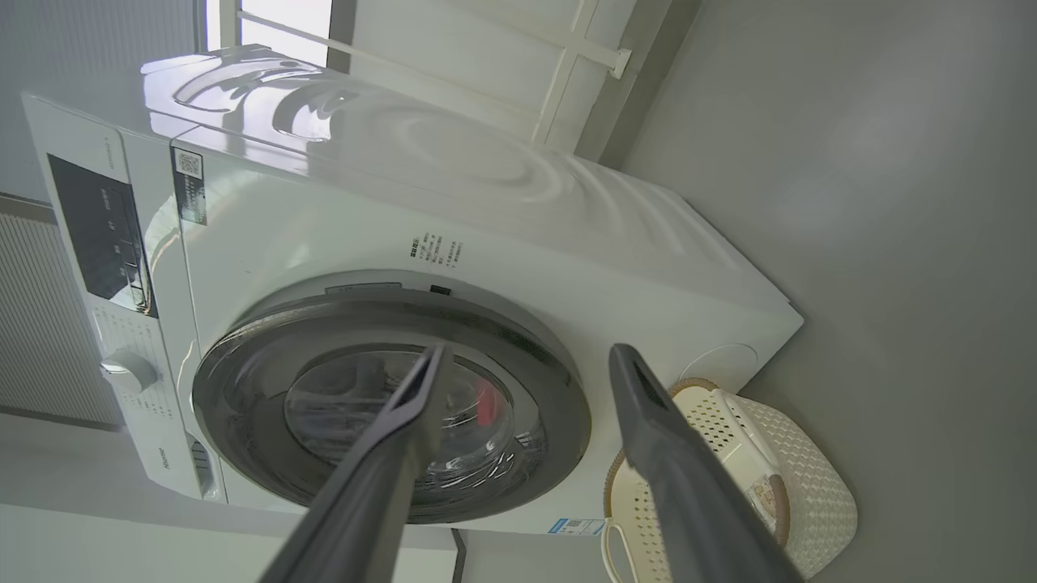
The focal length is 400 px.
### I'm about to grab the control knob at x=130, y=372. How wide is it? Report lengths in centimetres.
5.7 centimetres

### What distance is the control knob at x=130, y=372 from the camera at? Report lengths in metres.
0.435 metres

